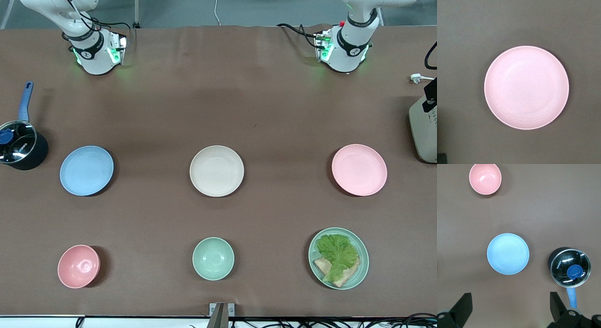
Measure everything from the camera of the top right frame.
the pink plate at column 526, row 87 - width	20.3 cm.
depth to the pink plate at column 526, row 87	65.6 cm.
